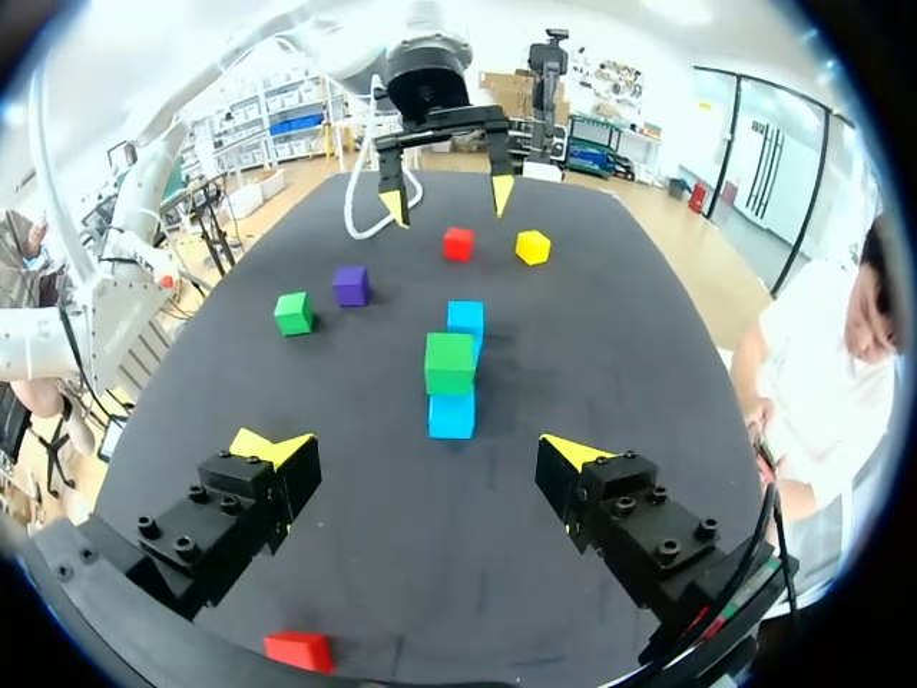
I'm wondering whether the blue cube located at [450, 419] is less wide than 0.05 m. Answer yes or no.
yes
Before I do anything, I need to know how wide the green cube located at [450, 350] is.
That'd be about 0.030 m.
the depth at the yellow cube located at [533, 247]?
Looks like 0.344 m.
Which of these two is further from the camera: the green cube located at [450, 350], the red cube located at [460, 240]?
The red cube.
